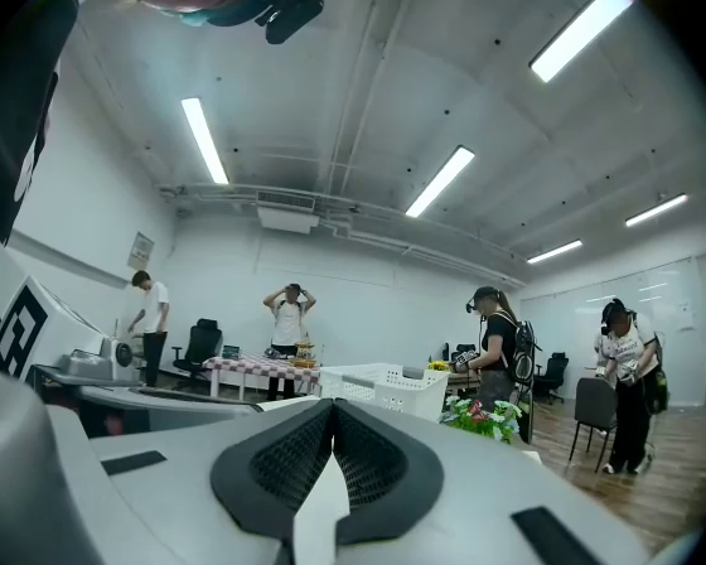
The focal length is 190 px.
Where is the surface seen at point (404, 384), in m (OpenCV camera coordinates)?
(0.188, 0.357, 0.615)

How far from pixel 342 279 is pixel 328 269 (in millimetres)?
313

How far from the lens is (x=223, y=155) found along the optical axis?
2.246 metres

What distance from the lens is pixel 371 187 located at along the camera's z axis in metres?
3.272

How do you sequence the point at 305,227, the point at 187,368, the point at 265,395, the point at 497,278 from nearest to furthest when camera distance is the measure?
1. the point at 187,368
2. the point at 265,395
3. the point at 305,227
4. the point at 497,278

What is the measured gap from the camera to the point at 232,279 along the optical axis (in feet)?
9.609

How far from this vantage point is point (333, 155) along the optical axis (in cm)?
239.1

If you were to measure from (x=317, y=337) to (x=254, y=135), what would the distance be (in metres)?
3.189

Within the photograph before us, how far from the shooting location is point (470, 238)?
13.746 feet

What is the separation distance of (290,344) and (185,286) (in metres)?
2.264

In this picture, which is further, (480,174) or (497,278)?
(497,278)

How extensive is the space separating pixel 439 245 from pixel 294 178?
318.2 cm

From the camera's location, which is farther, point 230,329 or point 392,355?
point 392,355

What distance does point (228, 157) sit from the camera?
228.9cm

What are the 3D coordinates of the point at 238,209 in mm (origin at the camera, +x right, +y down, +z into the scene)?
(-2130, -1433, 3184)

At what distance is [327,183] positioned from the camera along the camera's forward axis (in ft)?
9.436

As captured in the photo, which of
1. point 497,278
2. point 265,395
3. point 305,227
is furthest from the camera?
point 497,278

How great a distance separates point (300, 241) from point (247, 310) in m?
1.568

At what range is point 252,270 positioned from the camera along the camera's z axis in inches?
120.81

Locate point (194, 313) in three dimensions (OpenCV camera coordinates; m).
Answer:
(-2.686, 0.472, 2.589)

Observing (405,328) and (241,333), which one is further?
(405,328)

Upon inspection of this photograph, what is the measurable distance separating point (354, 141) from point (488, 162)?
2060 mm

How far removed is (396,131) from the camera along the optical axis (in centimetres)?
223.6
